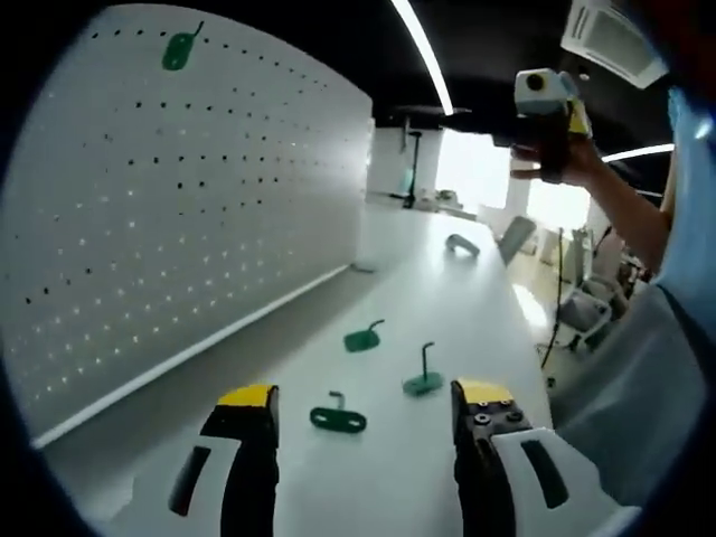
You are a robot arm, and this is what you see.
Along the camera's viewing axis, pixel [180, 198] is 0.16 m out.
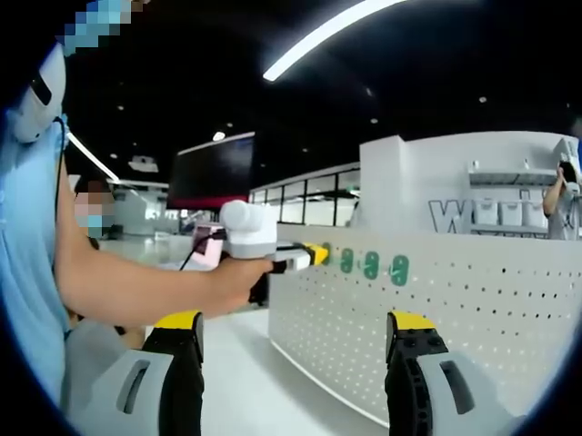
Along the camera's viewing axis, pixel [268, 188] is 5.67 m out.
